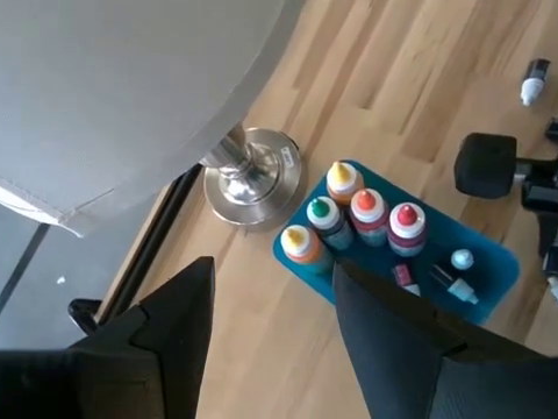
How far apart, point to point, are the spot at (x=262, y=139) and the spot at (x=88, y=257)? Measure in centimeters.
141.6 centimeters

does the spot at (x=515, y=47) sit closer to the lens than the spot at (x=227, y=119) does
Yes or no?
No

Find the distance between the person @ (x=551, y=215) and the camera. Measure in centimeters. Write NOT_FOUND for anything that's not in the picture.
NOT_FOUND

